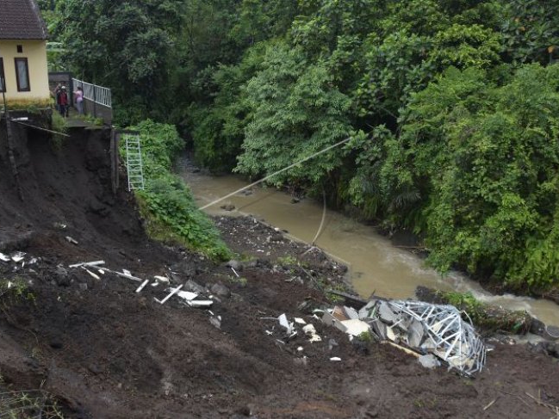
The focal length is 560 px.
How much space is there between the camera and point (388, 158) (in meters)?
20.4

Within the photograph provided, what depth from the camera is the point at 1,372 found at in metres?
6.73

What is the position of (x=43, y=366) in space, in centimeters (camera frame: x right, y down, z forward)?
(-325, 217, 766)

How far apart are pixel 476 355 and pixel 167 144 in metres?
18.5

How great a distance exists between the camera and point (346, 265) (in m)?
20.1

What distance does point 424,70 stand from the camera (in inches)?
833

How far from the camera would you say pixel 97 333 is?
938 centimetres

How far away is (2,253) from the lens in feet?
33.0

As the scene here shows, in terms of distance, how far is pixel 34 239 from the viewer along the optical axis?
36.7 feet

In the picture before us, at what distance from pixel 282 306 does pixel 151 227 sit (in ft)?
18.4

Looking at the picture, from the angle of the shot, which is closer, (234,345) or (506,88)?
(234,345)

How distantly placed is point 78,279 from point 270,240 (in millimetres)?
11702

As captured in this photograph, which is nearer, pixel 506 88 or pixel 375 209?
pixel 506 88

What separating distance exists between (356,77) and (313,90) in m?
2.74

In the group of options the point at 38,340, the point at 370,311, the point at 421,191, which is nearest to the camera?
the point at 38,340

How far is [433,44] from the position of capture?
21498 mm

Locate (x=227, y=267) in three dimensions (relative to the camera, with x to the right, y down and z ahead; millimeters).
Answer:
(-1519, 1696, 16407)

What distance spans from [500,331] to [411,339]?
3.47 meters

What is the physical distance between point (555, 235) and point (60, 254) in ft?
45.0

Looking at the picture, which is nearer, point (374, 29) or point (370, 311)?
point (370, 311)

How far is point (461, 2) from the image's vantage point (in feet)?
75.9

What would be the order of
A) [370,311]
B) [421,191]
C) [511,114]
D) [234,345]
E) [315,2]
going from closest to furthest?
[234,345] < [370,311] < [511,114] < [421,191] < [315,2]

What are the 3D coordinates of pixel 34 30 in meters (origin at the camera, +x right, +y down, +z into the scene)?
(-7.76, -5.66, 17.59)
